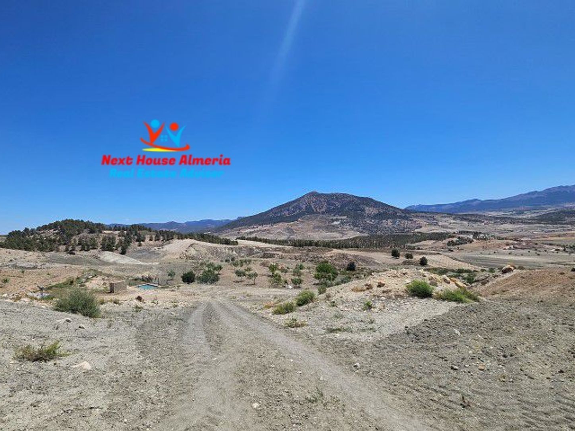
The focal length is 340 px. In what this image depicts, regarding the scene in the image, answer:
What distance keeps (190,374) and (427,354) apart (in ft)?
20.8

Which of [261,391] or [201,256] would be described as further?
[201,256]

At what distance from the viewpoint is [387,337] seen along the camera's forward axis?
37.8 ft

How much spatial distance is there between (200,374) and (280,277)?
3978 centimetres

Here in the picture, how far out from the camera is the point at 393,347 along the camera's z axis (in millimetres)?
10552

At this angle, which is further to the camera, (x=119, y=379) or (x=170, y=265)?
(x=170, y=265)

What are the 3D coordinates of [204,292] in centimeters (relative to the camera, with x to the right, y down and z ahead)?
(-908, 840, 3619)

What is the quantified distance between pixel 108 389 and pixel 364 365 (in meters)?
6.21

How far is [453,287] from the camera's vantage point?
18965mm

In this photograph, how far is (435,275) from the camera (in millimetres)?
20328

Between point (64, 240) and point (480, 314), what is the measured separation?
3242 inches

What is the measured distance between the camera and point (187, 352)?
33.3 feet

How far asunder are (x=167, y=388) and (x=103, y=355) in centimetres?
334

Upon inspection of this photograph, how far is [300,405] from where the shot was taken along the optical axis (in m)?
6.57

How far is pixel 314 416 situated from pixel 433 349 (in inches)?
209

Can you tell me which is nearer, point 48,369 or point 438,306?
point 48,369

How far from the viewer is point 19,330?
32.0 feet

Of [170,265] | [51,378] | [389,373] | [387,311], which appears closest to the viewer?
[51,378]

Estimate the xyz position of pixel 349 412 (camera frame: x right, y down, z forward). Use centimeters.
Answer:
(112, 363, 644)

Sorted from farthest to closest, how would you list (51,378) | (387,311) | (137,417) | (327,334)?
1. (387,311)
2. (327,334)
3. (51,378)
4. (137,417)

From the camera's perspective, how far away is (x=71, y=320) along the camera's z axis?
13.1 metres

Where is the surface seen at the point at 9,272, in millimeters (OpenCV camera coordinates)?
(-31897, 6619, 36337)

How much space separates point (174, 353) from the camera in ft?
33.0
